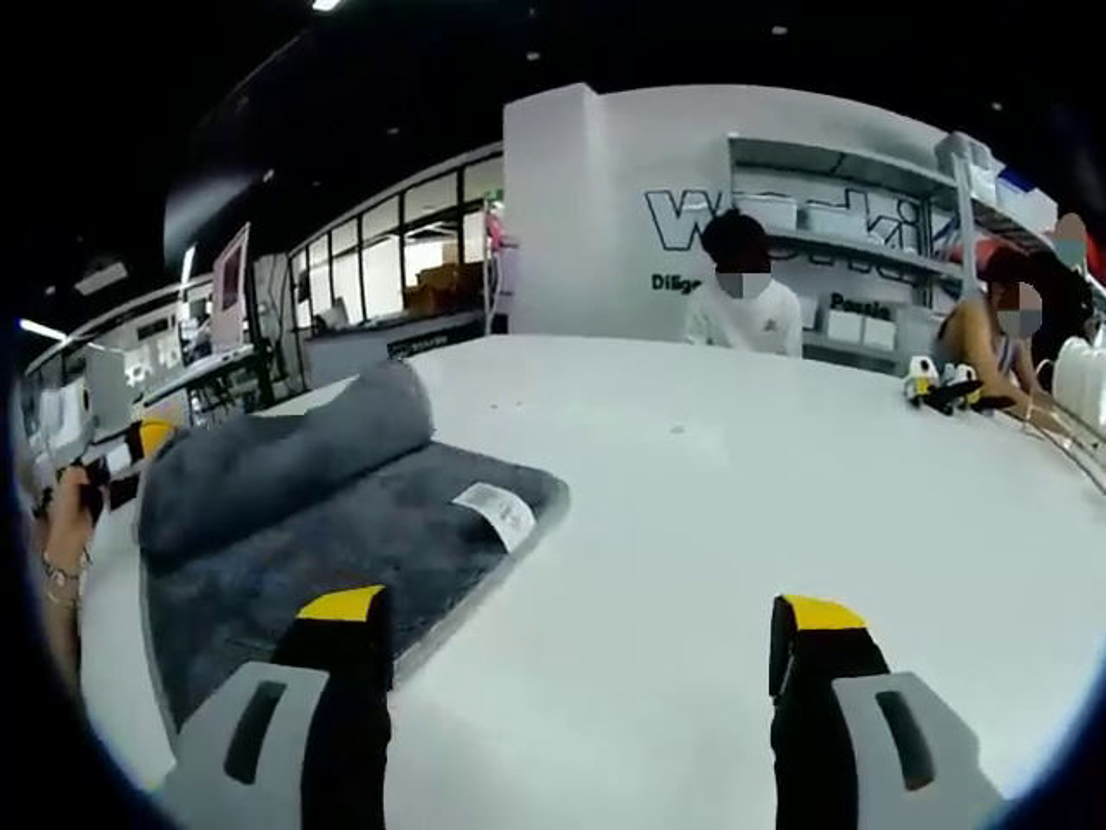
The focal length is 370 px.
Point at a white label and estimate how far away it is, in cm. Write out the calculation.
Location: (508, 514)
Edges: (471, 486), (526, 536)
Size in the image = √((526 − 471)² + (536 − 486)²) = 74 px
Actual size ≈ 4.7 cm
Depth = focal length × actual size / size in the image = 370 × 4.7 / 74 = 23.5 cm
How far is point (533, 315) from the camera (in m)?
2.718
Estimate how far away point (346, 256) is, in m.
4.264
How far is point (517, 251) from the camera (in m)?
2.542
